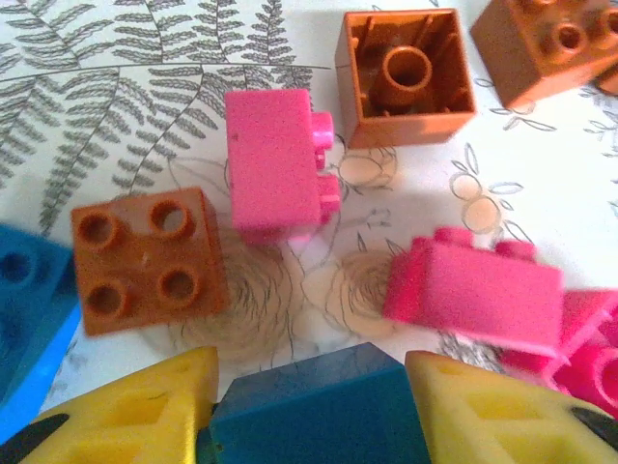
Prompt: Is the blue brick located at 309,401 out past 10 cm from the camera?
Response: no

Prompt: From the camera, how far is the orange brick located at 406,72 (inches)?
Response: about 4.2 in

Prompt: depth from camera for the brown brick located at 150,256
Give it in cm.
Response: about 8.7 cm

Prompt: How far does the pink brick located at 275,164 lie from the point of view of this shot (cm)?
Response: about 8.3 cm

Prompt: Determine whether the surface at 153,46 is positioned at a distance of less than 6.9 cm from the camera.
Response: no

